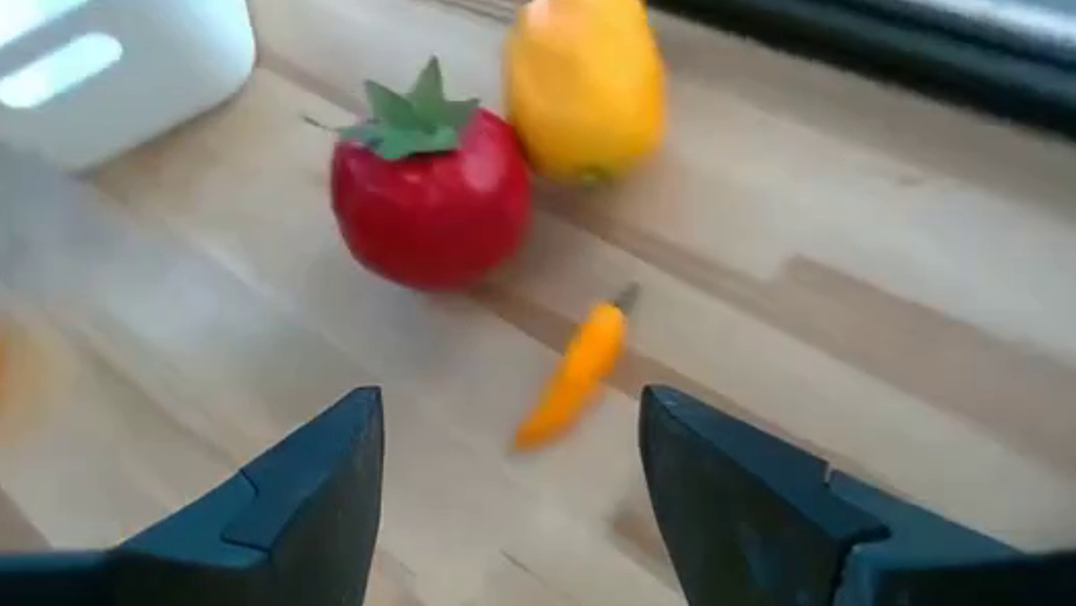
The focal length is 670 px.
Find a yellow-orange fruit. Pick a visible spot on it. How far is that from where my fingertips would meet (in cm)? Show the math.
Where the fingertips would meet: pixel (526, 415), depth ≈ 10.9 cm
Yellow-orange fruit: pixel (584, 69), depth ≈ 20.8 cm
Ahead = object depth - fingertip depth = 20.8 - 10.9 = 9.9 cm
Right of the fingertips ≈ 2.8 cm
Down from the fingertips ≈ -9.1 cm
Straight-line distance = √(ahead² + right² + down²) = √(9.9² + 2.8² + (-9.1)²) = 13.7 cm
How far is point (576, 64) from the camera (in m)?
0.209
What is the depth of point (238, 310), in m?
0.283
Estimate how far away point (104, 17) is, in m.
0.259
